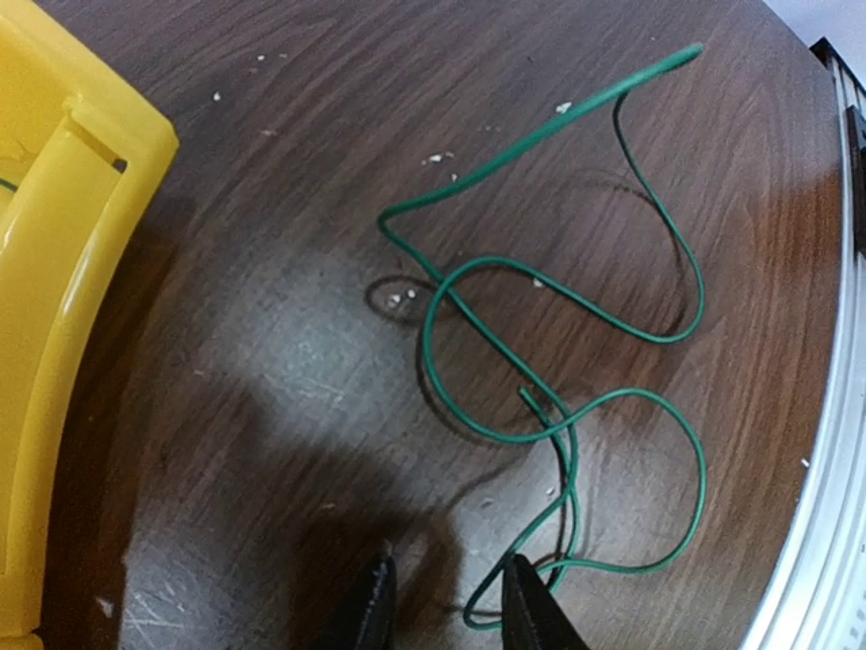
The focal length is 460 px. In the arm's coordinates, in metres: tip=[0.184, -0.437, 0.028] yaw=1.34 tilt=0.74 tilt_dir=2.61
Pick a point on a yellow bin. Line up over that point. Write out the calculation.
Yellow bin: at (88, 149)
Where the gripper would land: (431, 560)
Offset right in the picture ≈ -0.086 m
Offset up in the picture ≈ 0.082 m
Picture right, in the arm's axes = (cos(yaw), sin(yaw)) = (cos(1.34), sin(1.34)) = (0.229, 0.973)
Picture up, in the arm's axes = (-sin(yaw), cos(yaw)) = (-0.973, 0.229)
Move = offset right * picture right + offset up * picture up = -0.086 * (0.229, 0.973) + 0.082 * (-0.973, 0.229) = (-0.099, -0.065) m
New position = tip + move = (0.184, -0.437) + (-0.099, -0.065) = (0.085, -0.502) m
Length of the move = sqrt((-0.099)^2 + (-0.065)^2) = 0.118 m
Lined up to begin with (within 0.02 m)? 0.118 >= 0.02, so no
